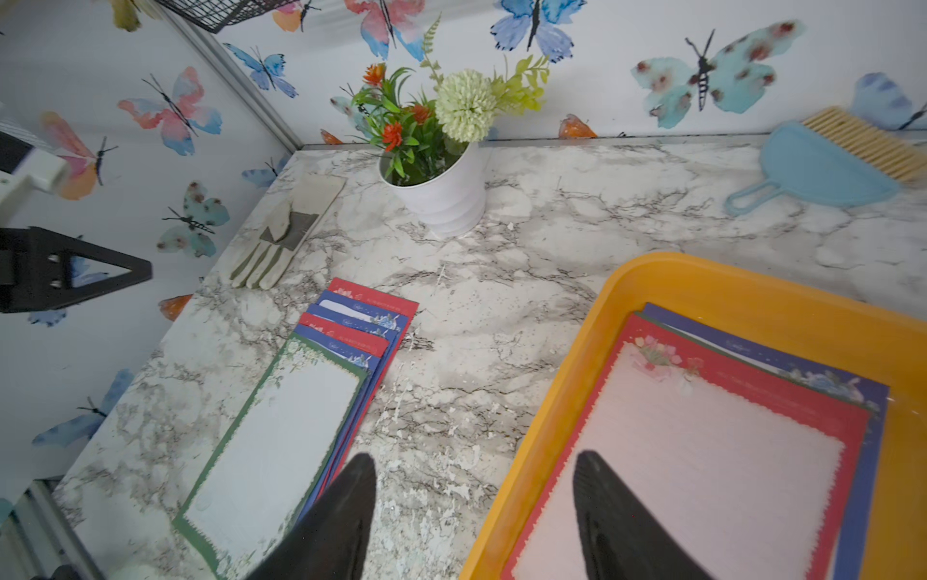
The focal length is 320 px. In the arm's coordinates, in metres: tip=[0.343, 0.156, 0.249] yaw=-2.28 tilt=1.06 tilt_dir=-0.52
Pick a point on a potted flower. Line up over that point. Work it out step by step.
Potted flower: pixel (429, 134)
Going straight down, the gripper lands at: (551, 498)
Offset right in the image ~ -0.076 m
Offset up in the image ~ 0.320 m
Image right, in the arm's axes = (cos(yaw), sin(yaw)) = (cos(-2.28), sin(-2.28)) = (-0.651, -0.759)
Image up, in the arm's axes = (-sin(yaw), cos(yaw)) = (0.759, -0.651)
Move = offset right * image right + offset up * image up = -0.076 * (-0.651, -0.759) + 0.320 * (0.759, -0.651) = (0.292, -0.151) m
New position = tip + move = (0.343, 0.156) + (0.292, -0.151) = (0.635, 0.005) m
Distance to move = sqrt(0.292**2 + (-0.151)**2) = 0.329 m
Lined up already (within 0.02 m)? 0.329 >= 0.02, so no
